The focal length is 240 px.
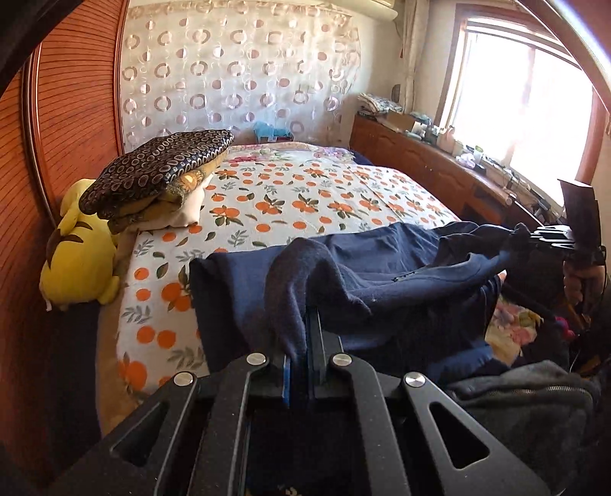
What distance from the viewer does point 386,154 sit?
1847 millimetres

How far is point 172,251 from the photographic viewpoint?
0.27 metres

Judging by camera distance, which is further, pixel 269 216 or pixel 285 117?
pixel 285 117

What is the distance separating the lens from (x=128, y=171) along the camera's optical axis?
0.28m

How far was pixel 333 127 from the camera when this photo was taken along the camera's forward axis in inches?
83.01

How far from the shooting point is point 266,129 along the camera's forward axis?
1.88 metres

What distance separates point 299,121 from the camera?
77.79 inches

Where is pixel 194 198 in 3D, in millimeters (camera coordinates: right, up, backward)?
(-152, 85, -310)

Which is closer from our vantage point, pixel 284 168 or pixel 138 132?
pixel 284 168

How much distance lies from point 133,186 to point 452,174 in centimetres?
170.2

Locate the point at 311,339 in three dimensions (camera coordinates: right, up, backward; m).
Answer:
(0.004, -0.033, -0.090)

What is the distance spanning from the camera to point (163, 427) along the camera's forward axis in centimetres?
4.3

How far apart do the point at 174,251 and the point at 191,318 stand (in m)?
0.10

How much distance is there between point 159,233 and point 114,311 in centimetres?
31.4

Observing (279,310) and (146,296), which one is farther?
(146,296)

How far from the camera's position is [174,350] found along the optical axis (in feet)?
0.58

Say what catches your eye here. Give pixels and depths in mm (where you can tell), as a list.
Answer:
- yellow plush toy (76, 260)
- orange-print sheet (306, 202): 405 mm
- circle-patterned curtain (237, 76): 1513 mm

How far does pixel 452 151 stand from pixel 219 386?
2089 millimetres
